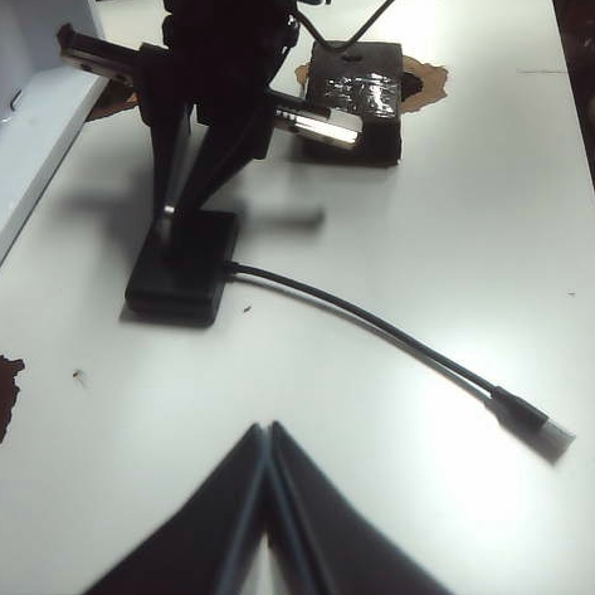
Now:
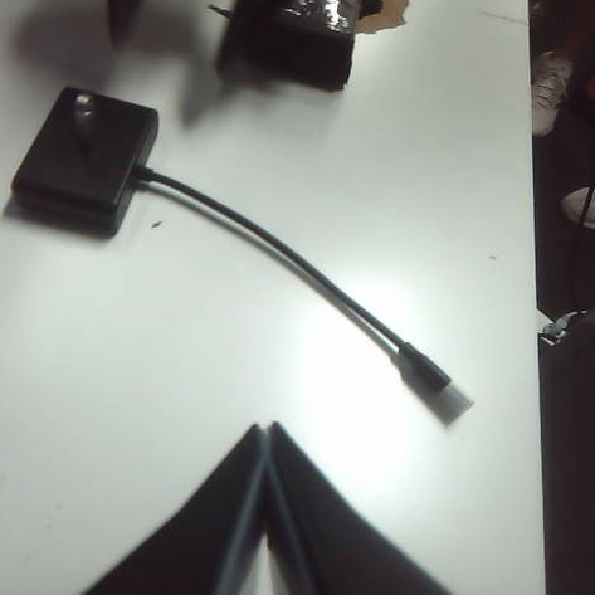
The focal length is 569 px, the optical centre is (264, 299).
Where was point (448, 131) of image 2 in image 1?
[505, 183]
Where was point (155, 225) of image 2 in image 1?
[246, 310]
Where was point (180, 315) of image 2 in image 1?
[277, 386]
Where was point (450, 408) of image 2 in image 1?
[553, 445]
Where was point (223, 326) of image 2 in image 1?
[317, 392]
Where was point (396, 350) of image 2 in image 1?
[489, 395]
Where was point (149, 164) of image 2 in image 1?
[234, 258]
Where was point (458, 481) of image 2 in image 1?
[573, 518]
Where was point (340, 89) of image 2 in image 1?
[395, 165]
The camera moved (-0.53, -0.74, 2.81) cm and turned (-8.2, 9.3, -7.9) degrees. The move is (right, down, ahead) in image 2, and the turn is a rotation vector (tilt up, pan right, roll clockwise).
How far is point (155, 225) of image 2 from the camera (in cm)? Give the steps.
In image 1: (246, 310)
Lens distortion: small
With the camera's turn undone = (246, 310) rotated by (8.2, -9.3, 7.9) degrees = (156, 219)
Disparity in y = 219 - 225 = -6 px, too small to triangulate
Depth ≈ 29.0 cm
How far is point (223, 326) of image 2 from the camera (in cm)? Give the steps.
In image 1: (317, 392)
Lens distortion: small
With the camera's turn undone = (317, 392) rotated by (8.2, -9.3, 7.9) degrees = (217, 310)
Disparity in y = 310 - 326 = -16 px
Pixels from centre = 310 - 299 = 11 px
Depth = (focal length · move down - pixels from centre · move ahead) / disparity = (569 · (-0.74) - 11 · 2.81) / (-16) = (-421.06 - 30.91) / (-16) = -451.97 / (-16) = 28.2 cm
